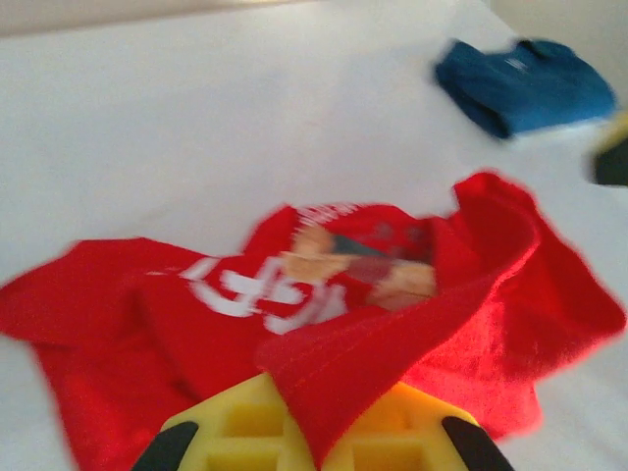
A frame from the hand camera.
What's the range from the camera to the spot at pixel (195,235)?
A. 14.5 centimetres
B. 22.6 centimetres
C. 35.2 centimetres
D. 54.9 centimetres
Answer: C
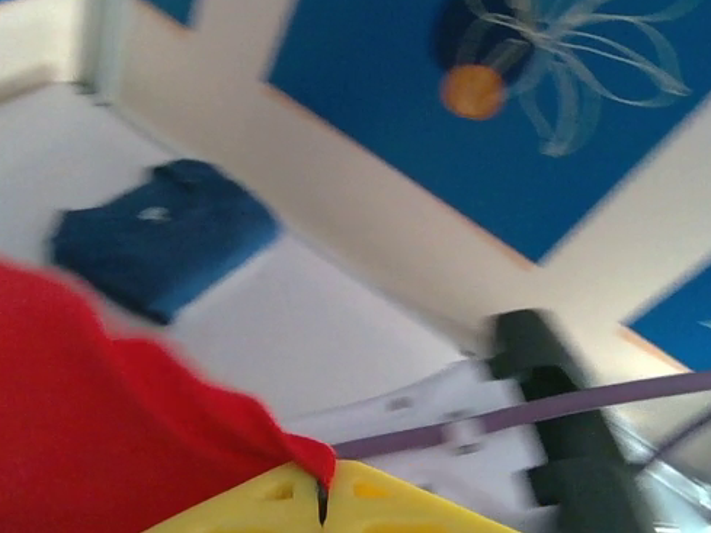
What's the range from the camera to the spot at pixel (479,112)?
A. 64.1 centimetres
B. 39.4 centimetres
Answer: A
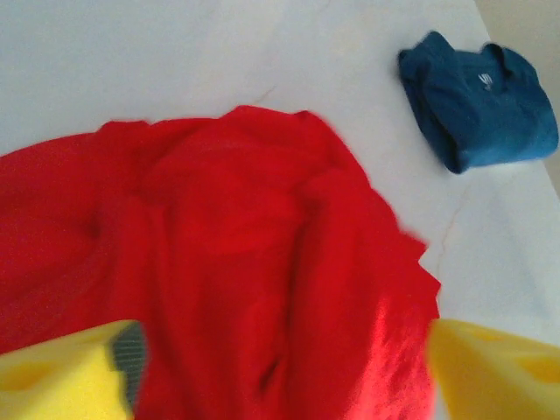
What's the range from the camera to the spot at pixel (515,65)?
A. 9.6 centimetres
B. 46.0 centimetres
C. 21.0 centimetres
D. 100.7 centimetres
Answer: B
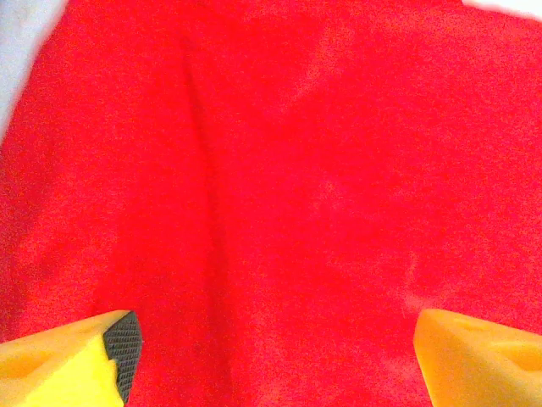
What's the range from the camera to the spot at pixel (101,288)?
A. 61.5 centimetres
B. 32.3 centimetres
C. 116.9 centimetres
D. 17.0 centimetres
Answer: D
